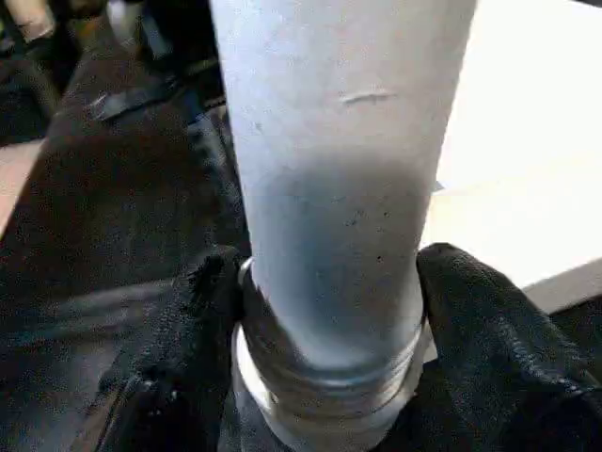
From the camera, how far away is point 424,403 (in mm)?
141

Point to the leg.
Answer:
(339, 188)

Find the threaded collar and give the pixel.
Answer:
(325, 395)

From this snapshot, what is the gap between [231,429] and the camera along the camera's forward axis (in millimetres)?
139

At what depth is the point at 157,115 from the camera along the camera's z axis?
1.060ft

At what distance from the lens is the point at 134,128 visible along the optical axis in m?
0.308
